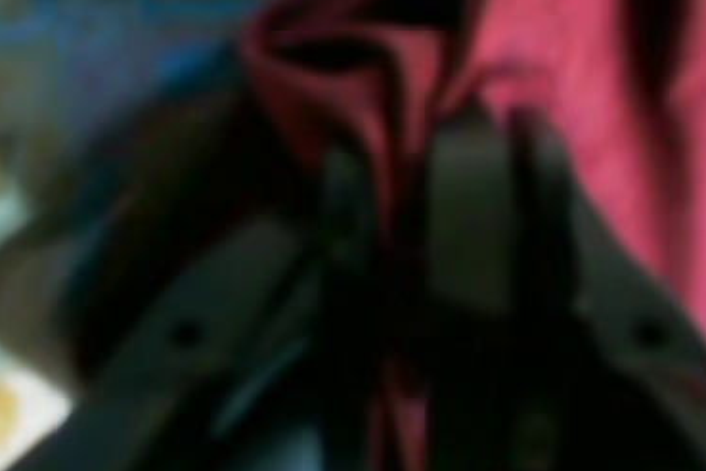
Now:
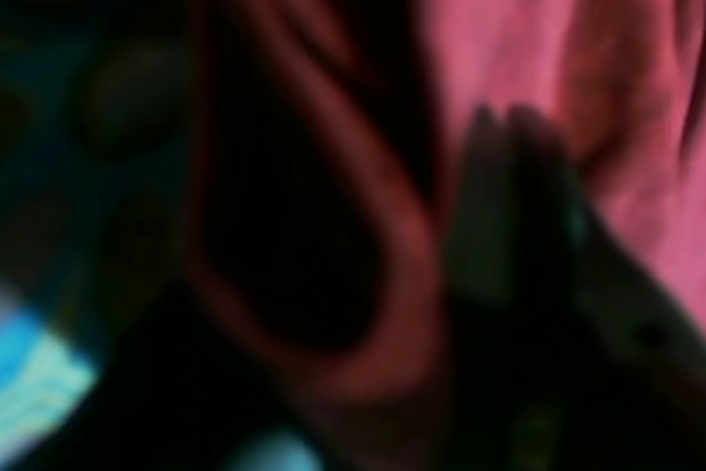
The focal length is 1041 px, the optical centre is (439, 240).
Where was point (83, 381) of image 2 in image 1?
out of view
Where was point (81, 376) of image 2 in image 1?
out of view
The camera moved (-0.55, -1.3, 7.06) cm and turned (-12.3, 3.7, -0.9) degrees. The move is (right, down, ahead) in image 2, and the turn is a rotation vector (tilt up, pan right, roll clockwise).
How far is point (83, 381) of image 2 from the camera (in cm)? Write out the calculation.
In image 1: out of view, so can't triangulate
Estimated depth ~ 10.5 cm
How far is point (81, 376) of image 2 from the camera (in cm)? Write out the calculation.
In image 1: out of view, so can't triangulate
Estimated depth ~ 10.5 cm
